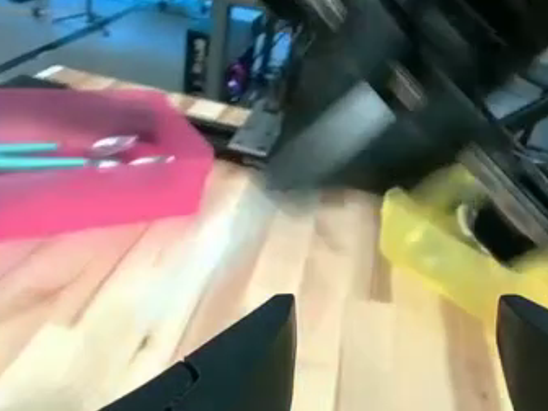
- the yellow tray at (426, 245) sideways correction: right: 6.3 cm
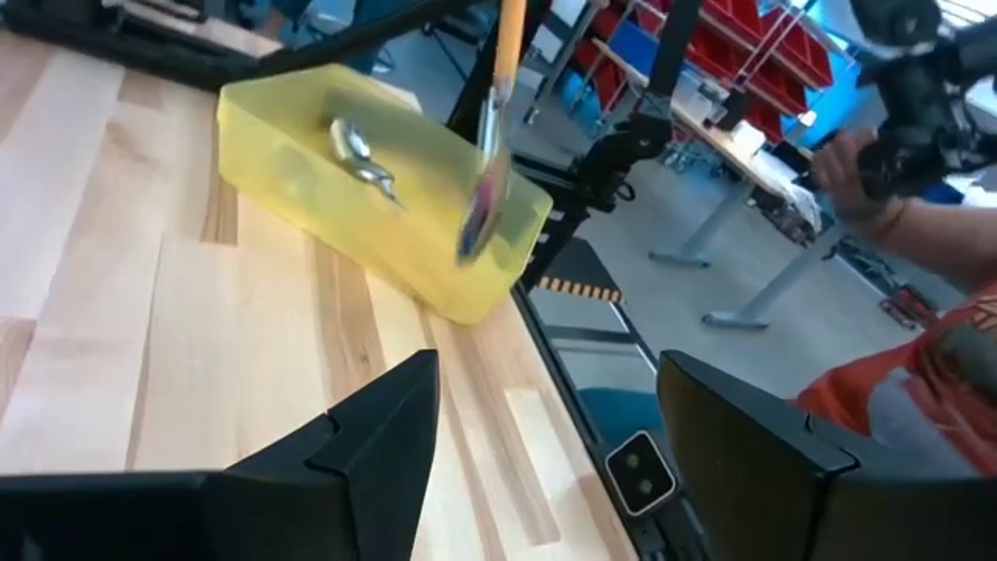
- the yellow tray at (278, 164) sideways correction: left: 17.4 cm
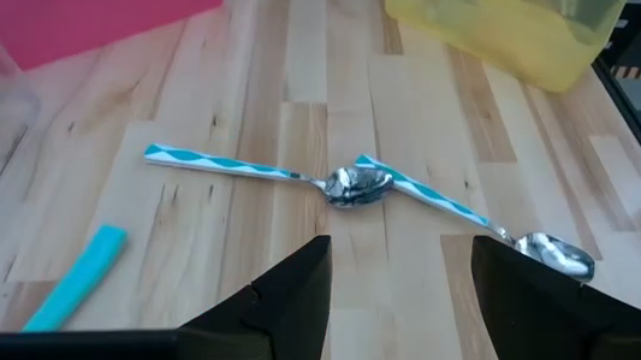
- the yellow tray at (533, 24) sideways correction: right: 15.5 cm
